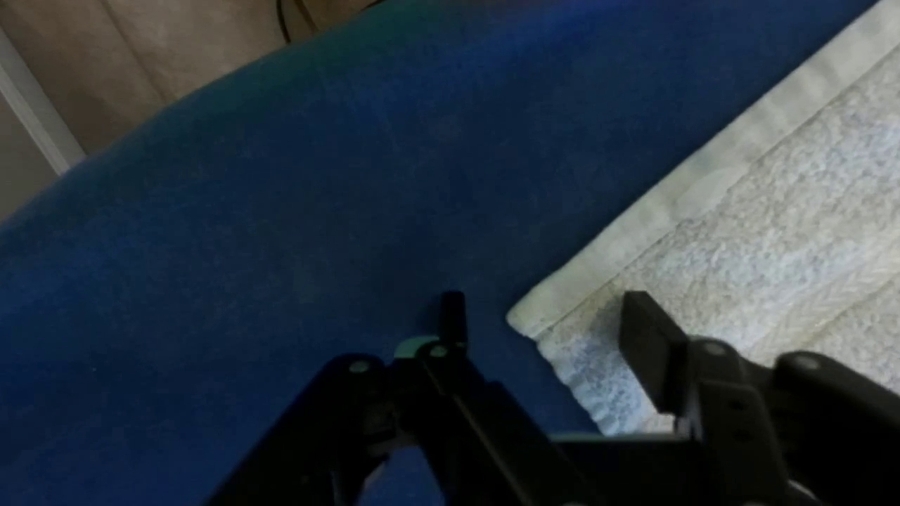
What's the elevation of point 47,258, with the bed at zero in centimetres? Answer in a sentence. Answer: Measured up from the bed, point 47,258 is at 0.0 centimeters.
